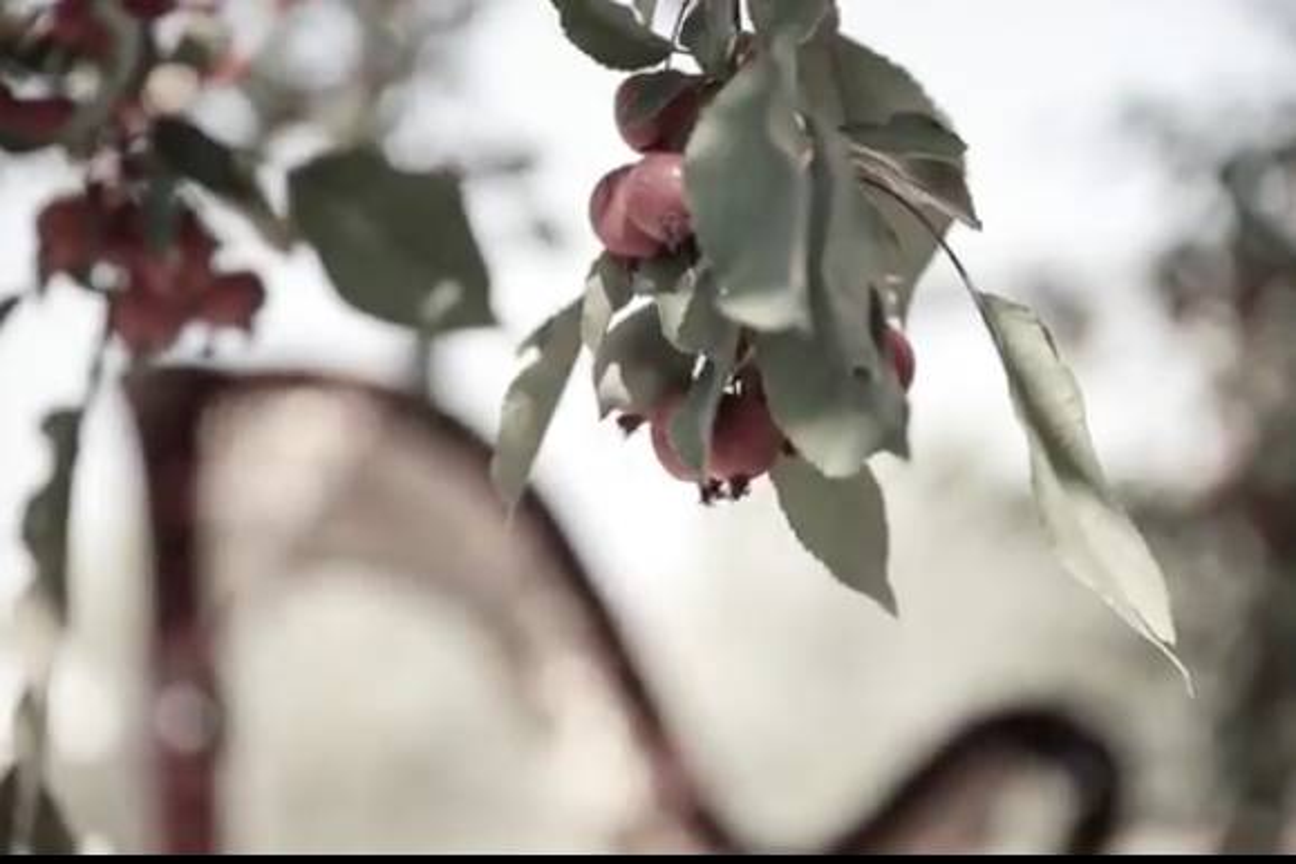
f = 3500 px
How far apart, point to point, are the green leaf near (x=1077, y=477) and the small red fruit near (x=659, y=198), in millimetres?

About 100 millimetres.

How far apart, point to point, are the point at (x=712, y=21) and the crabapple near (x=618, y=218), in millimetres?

About 47 millimetres.

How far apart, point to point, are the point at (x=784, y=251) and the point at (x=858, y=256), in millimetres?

About 29 millimetres.

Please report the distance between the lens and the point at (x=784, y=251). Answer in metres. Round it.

About 0.61 metres.

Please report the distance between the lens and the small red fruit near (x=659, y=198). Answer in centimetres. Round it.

About 69 centimetres.

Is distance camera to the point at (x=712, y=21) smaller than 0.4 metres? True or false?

False.

